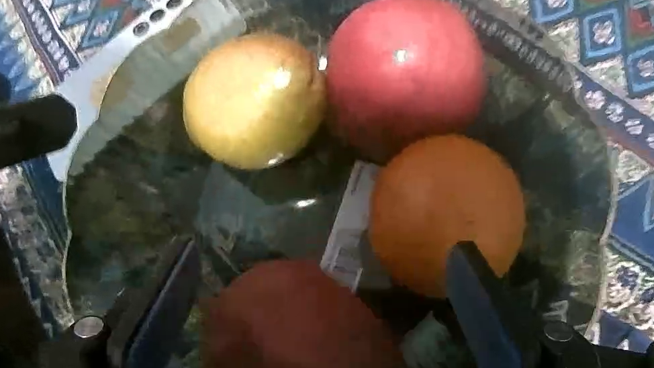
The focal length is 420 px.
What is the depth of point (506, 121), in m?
0.171
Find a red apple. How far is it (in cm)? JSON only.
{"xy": [407, 74], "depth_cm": 15.5}
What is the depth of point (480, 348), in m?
0.082
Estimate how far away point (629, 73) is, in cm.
18.5
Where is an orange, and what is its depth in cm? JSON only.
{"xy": [448, 189], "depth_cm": 14.2}
